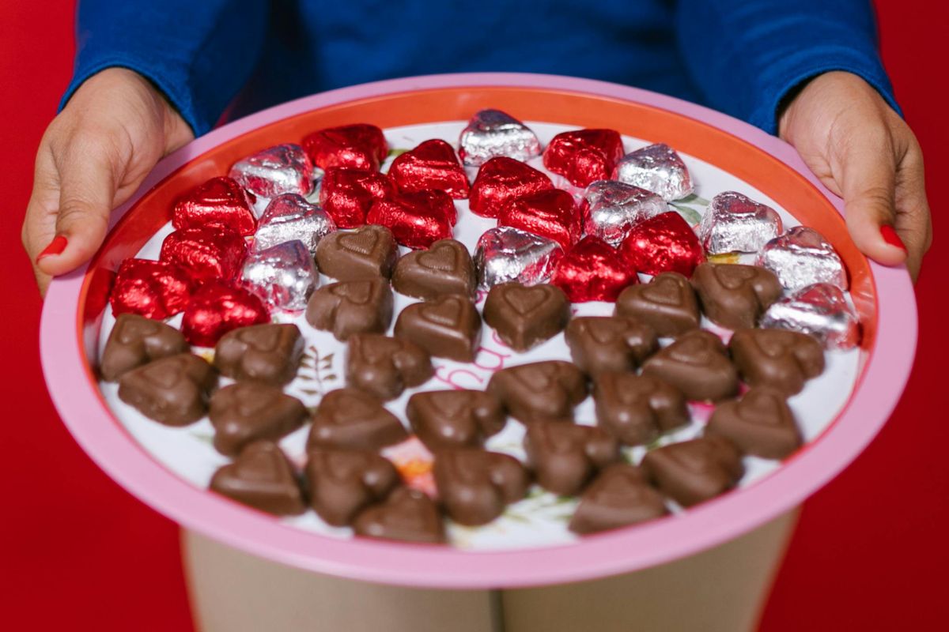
Is the pink rim of tray further away from the camera than the crinkled silver foil at (x=817, y=316)?
no
Is the chocolate heart candy at (x=617, y=502) further away from the camera than the shiny red foil at (x=220, y=312)?
no
If you measured from the camera, would the surface at (x=815, y=132) or the milk chocolate candy at (x=696, y=366) be closer?
the milk chocolate candy at (x=696, y=366)
How far off is the surface at (x=857, y=204) from whoever took this picture in millimetres?
roughly 578 mm
What's the depth to the surface at (x=243, y=148) in millimetres?
roughly 662 mm
Depth estimate for the surface at (x=865, y=181), please. In millimetres, please.
roughly 588 mm
